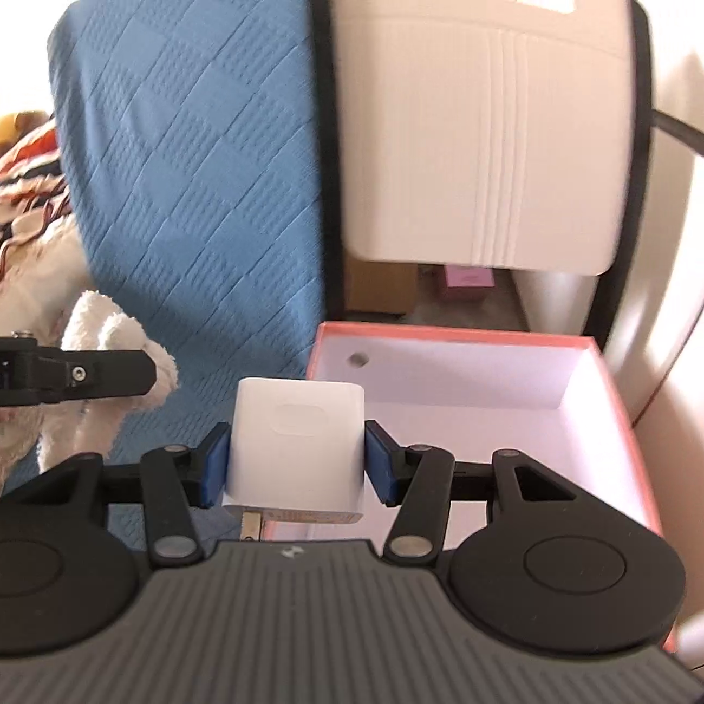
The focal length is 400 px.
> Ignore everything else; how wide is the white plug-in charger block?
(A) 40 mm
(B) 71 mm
(A)
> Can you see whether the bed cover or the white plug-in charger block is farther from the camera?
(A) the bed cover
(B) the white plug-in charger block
(A)
